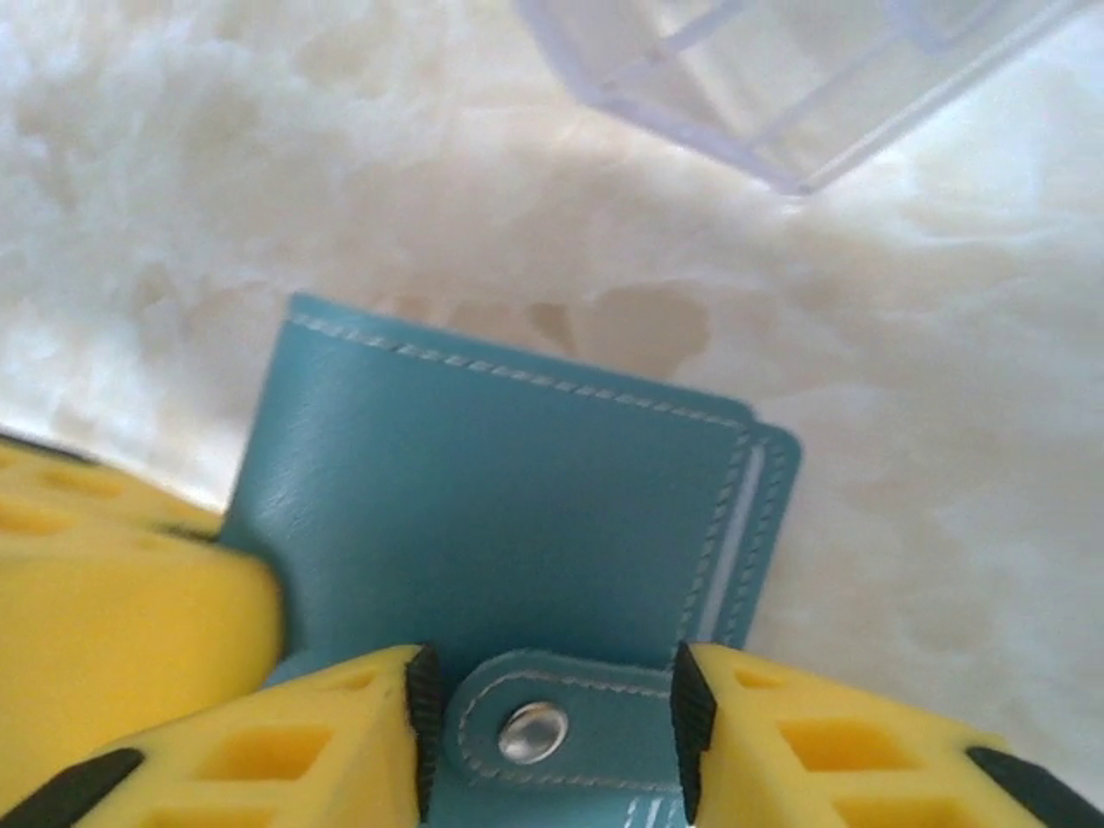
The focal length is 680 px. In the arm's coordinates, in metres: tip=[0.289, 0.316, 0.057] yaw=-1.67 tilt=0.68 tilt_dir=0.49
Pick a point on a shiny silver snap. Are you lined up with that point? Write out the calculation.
Shiny silver snap: pixel (535, 732)
Spot straight below the gripper: (557, 677)
Gap right in the image ≈ -0.003 m
Gap up in the image ≈ -0.008 m
Image right, in the arm's axes = (cos(yaw), sin(yaw)) = (cos(-1.67), sin(-1.67)) = (-0.099, -0.995)
Image up, in the arm's axes = (-sin(yaw), cos(yaw)) = (0.995, -0.099)
Move = gap right · image right + gap up · image up = -0.003 · (-0.099, -0.995) + (-0.008) · (0.995, -0.099) = (-0.008, 0.004) m
Target = tip + move = (0.289, 0.316) + (-0.008, 0.004) = (0.281, 0.320) m
Length of the move = √((-0.008)² + 0.004²) = 0.009 m
Lined up (within 0.02 m)? 0.009 < 0.02, so yes
